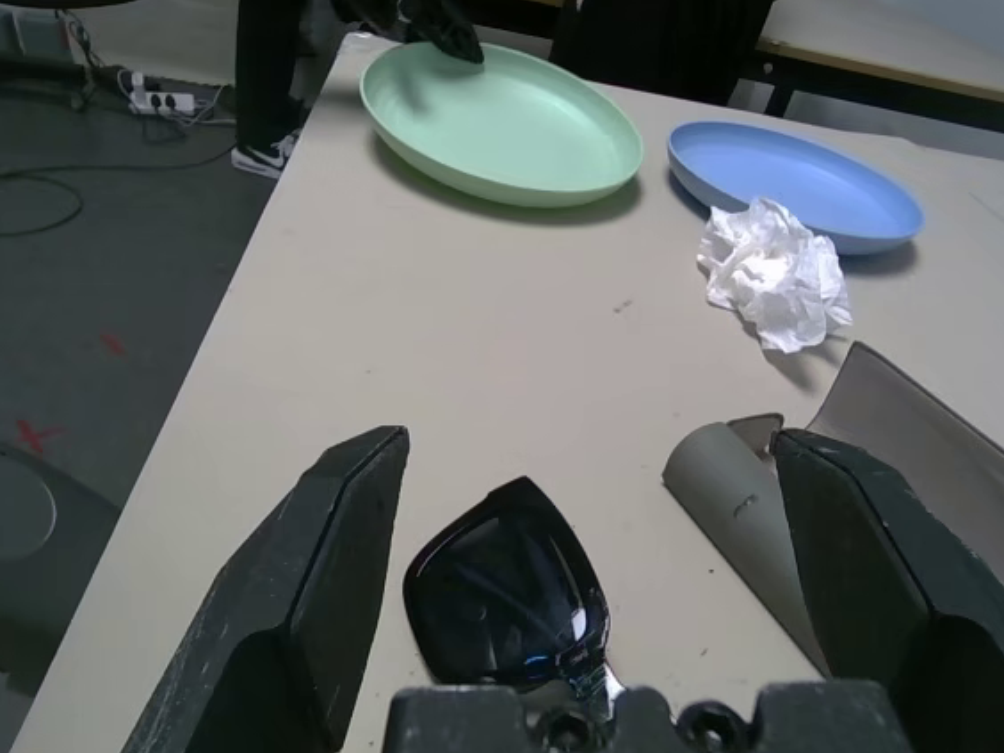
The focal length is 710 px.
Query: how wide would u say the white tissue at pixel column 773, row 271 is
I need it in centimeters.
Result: 6.7 cm
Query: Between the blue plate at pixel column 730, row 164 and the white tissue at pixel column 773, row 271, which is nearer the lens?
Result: The white tissue
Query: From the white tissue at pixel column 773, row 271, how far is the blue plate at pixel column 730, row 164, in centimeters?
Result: 21.9 cm
